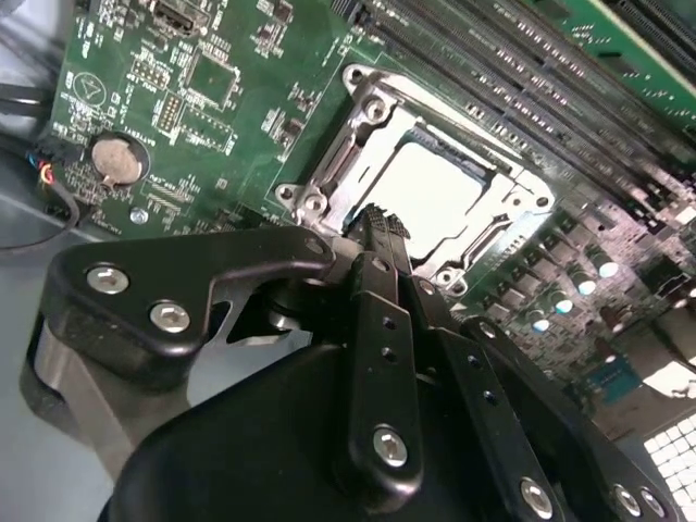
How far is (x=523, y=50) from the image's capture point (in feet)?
0.490

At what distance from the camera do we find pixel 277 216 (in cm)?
19.3

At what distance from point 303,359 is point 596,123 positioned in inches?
5.89

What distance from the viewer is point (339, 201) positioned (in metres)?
0.179

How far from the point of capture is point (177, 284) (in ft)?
0.251

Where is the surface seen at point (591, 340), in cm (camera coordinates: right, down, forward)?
(13.0, 4.3, 22.7)

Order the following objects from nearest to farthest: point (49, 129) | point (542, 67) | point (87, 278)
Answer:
point (87, 278), point (542, 67), point (49, 129)

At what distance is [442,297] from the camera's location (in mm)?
125

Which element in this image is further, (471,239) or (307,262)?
(471,239)

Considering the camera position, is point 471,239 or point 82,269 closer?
point 82,269

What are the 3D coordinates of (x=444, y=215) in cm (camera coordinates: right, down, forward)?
(4.1, -1.8, 18.1)

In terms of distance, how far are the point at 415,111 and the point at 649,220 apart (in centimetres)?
10.4

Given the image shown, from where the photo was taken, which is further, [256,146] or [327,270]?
[256,146]

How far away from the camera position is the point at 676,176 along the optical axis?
0.168 meters

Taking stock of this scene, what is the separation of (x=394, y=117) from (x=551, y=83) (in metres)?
0.058

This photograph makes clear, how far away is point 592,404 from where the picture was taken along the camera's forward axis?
0.242 meters

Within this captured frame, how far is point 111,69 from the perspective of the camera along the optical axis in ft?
0.528

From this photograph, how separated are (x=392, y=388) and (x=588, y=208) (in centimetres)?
15.3

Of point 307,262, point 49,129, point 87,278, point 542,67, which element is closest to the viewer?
point 87,278

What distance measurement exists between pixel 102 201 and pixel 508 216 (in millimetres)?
178

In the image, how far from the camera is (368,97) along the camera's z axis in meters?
0.158

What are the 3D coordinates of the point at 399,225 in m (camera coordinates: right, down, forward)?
(0.020, -0.012, 0.160)
